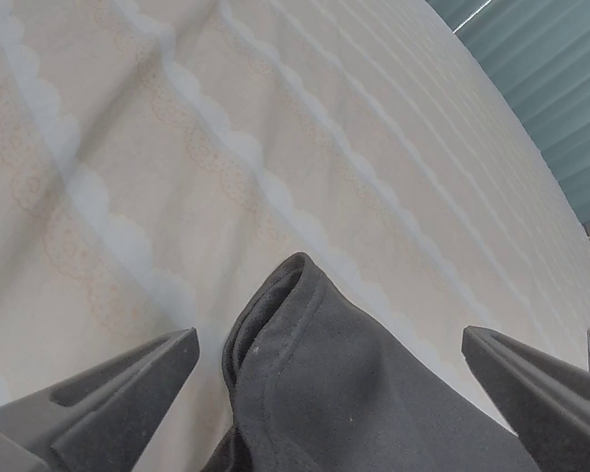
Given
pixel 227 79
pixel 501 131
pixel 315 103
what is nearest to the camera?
pixel 227 79

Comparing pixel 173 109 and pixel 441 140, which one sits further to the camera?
pixel 441 140

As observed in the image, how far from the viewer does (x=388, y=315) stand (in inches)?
6.71

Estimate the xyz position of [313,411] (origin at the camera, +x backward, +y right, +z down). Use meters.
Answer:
(-0.117, 0.007, 0.077)

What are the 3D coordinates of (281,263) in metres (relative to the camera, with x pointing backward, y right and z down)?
(-0.146, -0.007, 0.014)

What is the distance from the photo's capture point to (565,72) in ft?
2.78

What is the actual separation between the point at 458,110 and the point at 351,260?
38.8cm

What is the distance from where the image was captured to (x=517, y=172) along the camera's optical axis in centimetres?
47.0

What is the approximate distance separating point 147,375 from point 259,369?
4.9 centimetres

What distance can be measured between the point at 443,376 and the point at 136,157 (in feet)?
0.74

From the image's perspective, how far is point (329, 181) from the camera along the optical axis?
0.598 ft

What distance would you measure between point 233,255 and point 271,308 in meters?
0.03

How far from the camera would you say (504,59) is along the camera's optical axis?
39.49 inches

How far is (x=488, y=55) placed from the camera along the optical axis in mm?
1042

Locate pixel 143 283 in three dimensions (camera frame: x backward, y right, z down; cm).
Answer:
(-11.0, -6.0, 2.0)

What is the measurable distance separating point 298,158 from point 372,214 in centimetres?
6.4

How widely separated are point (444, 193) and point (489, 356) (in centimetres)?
22.2

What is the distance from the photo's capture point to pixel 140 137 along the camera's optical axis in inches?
4.95

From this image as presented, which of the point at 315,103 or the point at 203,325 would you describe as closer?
the point at 203,325

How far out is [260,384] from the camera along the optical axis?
4.28 inches

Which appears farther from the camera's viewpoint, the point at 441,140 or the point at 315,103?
the point at 441,140

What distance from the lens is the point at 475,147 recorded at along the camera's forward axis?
36.8 cm

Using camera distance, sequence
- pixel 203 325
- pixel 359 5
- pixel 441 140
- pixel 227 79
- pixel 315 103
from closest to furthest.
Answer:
pixel 203 325, pixel 227 79, pixel 315 103, pixel 441 140, pixel 359 5
